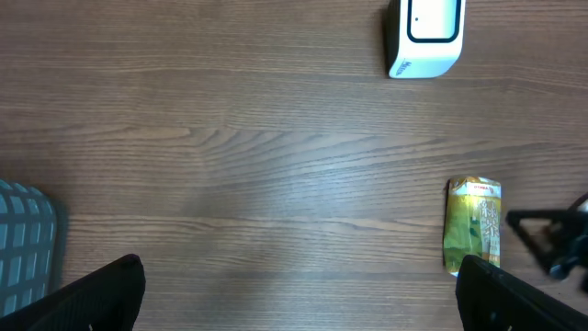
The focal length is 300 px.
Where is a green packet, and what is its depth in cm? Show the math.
Pixel: (472, 215)
Endpoints: (445, 225), (498, 226)
Size in the image = √((498 − 445)² + (226 − 225)²) = 53 px
True size ≈ 6.8 cm
Distance = focal length × true size / size in the image = 300 × 6.8 / 53 = 38.5 cm
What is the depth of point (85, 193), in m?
0.394
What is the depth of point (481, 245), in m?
0.385
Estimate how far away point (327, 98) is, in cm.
43.8
